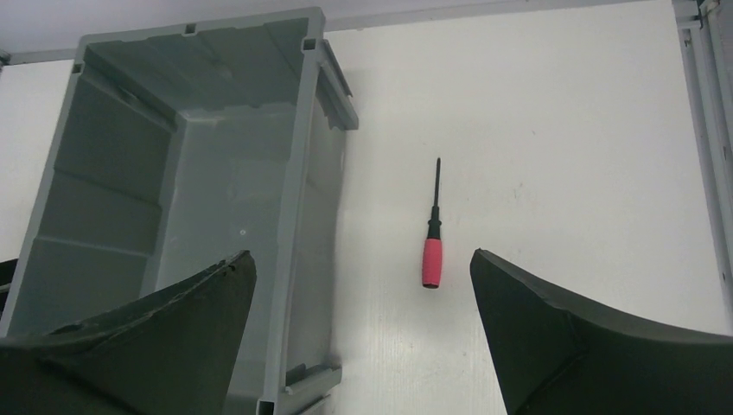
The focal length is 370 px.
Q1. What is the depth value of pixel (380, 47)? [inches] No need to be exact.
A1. It's about 21 in away.

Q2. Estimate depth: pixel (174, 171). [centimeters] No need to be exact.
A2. Around 54 cm.

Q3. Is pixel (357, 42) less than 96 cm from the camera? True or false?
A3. True

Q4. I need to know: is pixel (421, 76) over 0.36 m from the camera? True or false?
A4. True

